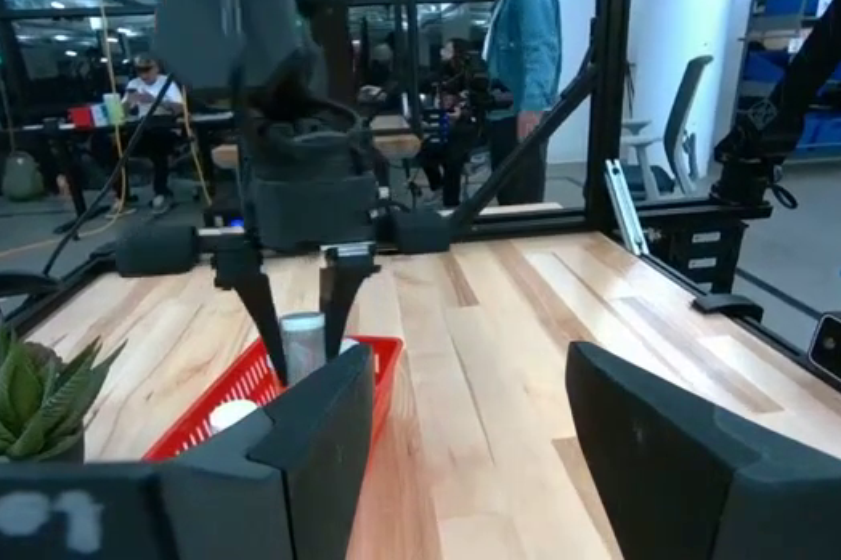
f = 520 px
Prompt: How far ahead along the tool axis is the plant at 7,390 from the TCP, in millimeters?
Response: It's 137 millimetres.

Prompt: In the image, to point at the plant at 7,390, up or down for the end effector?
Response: Down in the wrist-cam view.

